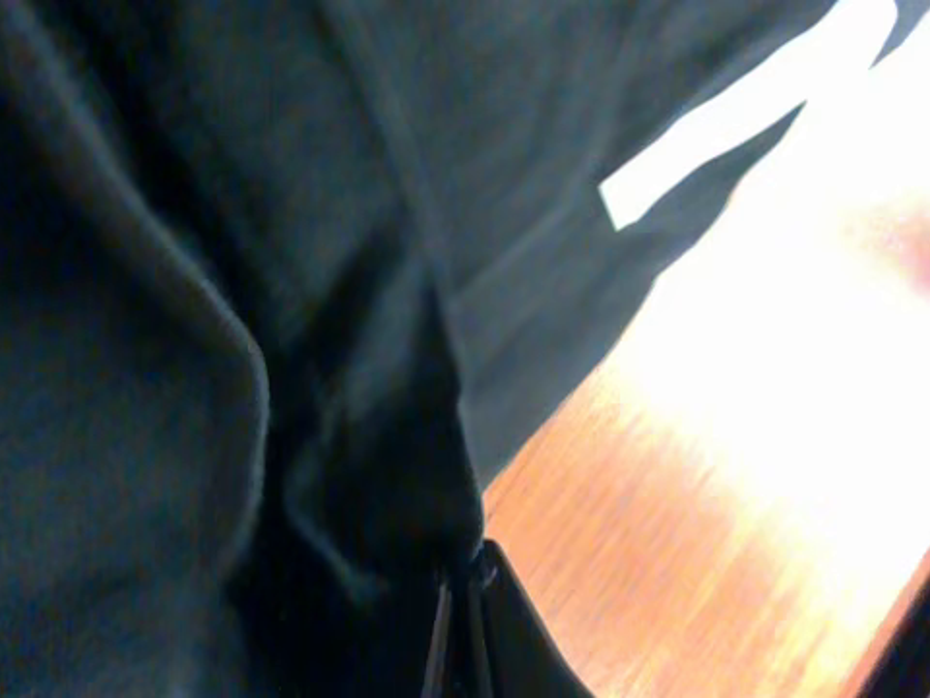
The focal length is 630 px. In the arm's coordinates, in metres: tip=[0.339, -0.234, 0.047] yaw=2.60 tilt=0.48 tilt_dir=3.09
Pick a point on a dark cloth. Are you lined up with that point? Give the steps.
Dark cloth: pixel (247, 278)
Going straight down, the gripper lands at: (379, 467)
Gap right in the picture ≈ -0.023 m
Gap up in the picture ≈ 0.041 m
Picture right, in the arm's axes = (cos(yaw), sin(yaw)) = (cos(2.60), sin(2.60)) = (-0.857, 0.516)
Picture up, in the arm's axes = (-sin(yaw), cos(yaw)) = (-0.516, -0.857)
Move = gap right × picture right + gap up × picture up = -0.023 × (-0.857, 0.516) + 0.041 × (-0.516, -0.857) = (-0.001, -0.047) m
Goal = tip + move = (0.339, -0.234) + (-0.001, -0.047) = (0.338, -0.281) m
Distance to move = √((-0.001)² + (-0.047)²) = 0.047 m
Lined up (within 0.02 m)? 0.047 ≥ 0.02, so no
